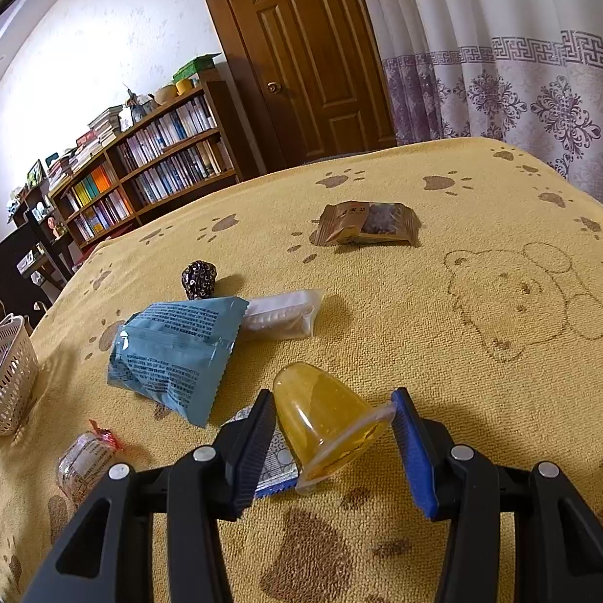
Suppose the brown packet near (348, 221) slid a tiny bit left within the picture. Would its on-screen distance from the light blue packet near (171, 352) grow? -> no
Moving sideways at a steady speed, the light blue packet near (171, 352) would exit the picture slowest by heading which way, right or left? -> right
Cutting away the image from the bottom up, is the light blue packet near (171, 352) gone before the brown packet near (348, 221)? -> yes
